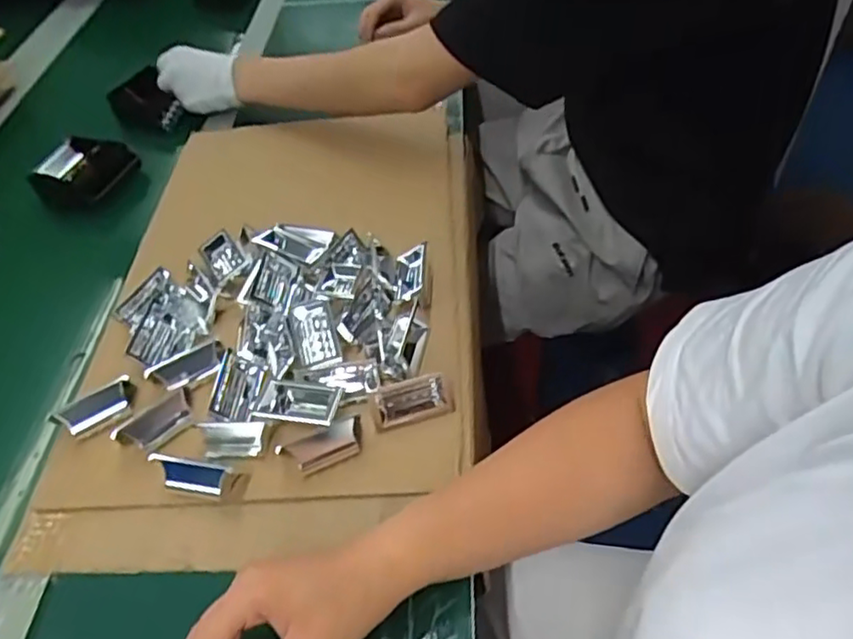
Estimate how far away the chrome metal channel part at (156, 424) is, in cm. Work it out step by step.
Edges: (113, 441), (190, 391)
Real span ≈ 7.1 cm
Span in pixels = sqrt((190 - 113)^2 + (441 - 391)^2) = 92 px
Focal length ≈ 640 px
Depth = focal length * real span / span in pixels = 640 * 7.1 / 92 = 49.4 cm
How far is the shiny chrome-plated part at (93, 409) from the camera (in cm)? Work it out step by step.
Edges: (54, 423), (132, 383)
Real span ≈ 7.0 cm
Span in pixels = sqrt((132 - 54)^2 + (423 - 383)^2) = 88 px
Depth = focal length * real span / span in pixels = 640 * 7.0 / 88 = 50.9 cm
